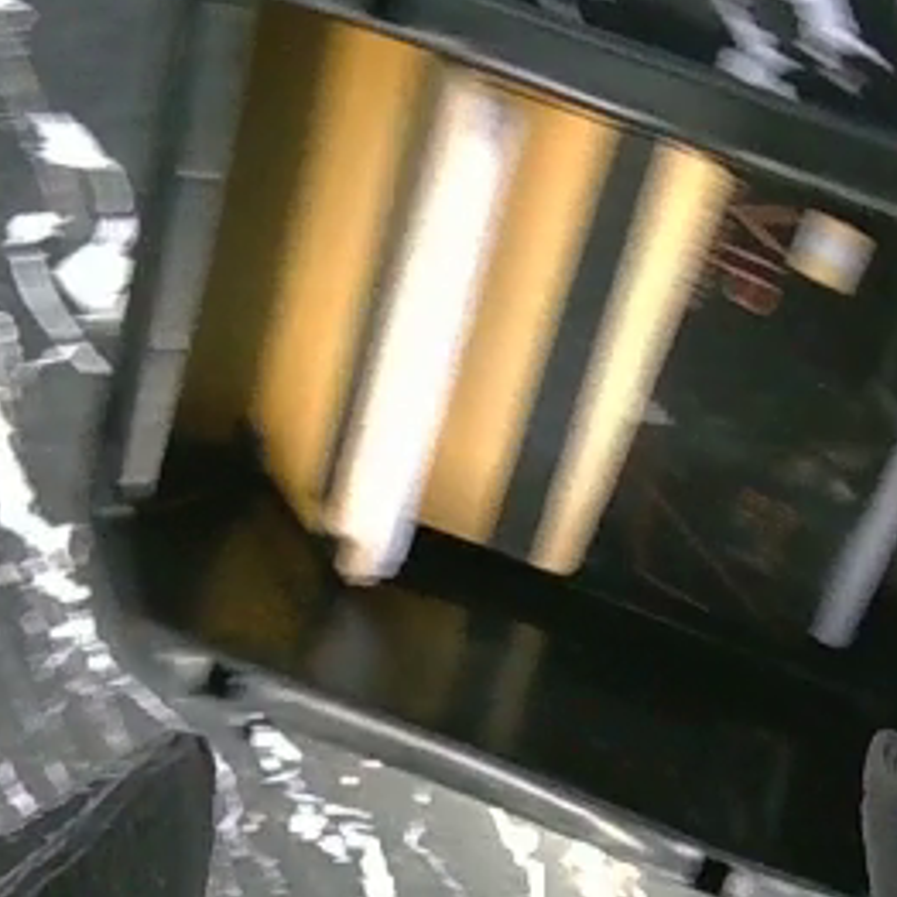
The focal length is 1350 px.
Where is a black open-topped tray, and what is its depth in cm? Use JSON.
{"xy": [874, 460], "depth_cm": 26.8}
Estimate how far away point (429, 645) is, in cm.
25.3
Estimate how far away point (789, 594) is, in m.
0.280
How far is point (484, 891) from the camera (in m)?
0.327
